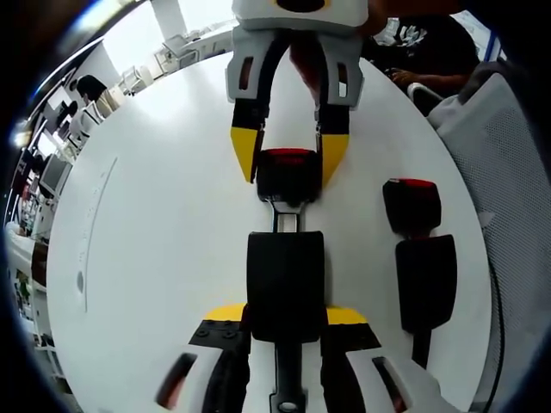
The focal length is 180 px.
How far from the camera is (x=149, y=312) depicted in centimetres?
12.1

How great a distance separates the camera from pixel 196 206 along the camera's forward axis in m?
0.158

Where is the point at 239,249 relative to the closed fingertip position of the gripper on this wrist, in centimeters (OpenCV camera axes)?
(-3.9, -3.4, 2.5)

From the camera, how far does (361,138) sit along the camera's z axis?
0.177m

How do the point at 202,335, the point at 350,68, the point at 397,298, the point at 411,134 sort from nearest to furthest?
the point at 202,335
the point at 350,68
the point at 397,298
the point at 411,134

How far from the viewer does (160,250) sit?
0.473ft

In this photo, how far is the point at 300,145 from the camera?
0.176 m

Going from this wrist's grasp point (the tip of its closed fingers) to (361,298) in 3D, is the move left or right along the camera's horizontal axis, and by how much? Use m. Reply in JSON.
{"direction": "right", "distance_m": 0.055}

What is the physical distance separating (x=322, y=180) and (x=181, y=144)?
18.5 cm

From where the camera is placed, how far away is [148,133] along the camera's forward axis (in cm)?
22.2

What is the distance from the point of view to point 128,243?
0.490ft

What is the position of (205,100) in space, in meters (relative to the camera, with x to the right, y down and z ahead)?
(-0.131, -0.196, 0.235)

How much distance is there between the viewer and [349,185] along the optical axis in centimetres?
15.5

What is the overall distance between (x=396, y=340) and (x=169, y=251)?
0.214 m

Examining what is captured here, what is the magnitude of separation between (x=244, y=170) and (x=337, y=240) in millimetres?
93

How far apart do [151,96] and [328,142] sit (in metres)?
0.497

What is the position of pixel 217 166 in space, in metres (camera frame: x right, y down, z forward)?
(-0.069, -0.053, 0.174)

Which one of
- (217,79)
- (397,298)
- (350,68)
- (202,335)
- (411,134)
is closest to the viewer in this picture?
(202,335)

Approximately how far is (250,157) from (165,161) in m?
0.137

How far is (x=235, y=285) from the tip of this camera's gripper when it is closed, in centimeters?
4.4

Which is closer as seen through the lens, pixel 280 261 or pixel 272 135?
pixel 280 261

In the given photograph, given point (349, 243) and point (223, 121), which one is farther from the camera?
point (223, 121)

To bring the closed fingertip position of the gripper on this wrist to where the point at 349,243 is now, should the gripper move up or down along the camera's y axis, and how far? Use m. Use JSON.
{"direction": "up", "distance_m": 0.038}

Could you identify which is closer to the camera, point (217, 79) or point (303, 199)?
point (303, 199)

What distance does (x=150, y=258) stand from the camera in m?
0.142

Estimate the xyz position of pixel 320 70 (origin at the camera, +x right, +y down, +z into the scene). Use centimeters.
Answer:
(2.7, -10.8, 9.9)

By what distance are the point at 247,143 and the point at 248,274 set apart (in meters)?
0.092
